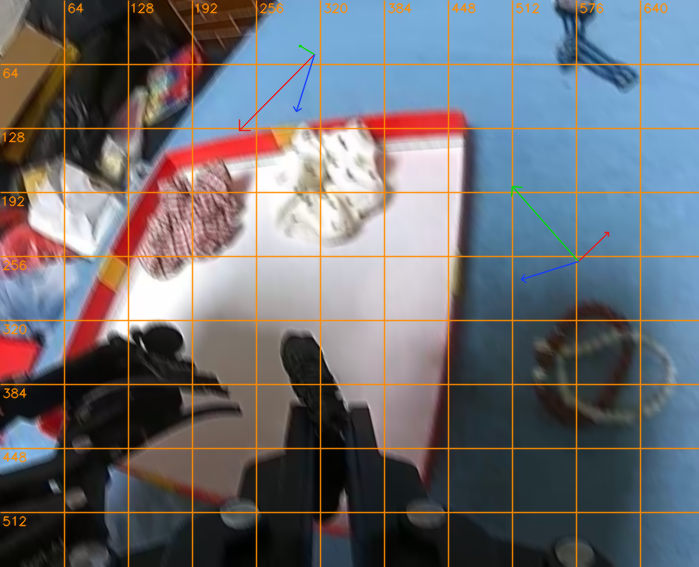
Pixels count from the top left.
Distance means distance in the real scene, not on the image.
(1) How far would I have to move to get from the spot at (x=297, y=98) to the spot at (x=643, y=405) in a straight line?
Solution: 375 mm
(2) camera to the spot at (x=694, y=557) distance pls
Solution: 153 mm
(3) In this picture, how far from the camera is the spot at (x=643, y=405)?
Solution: 201 mm
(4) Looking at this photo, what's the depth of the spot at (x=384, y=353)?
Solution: 260 mm
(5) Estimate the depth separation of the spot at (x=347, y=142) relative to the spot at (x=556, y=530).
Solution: 115 mm
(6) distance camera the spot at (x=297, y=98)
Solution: 425 mm
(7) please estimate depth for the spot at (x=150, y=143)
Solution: 1011 mm
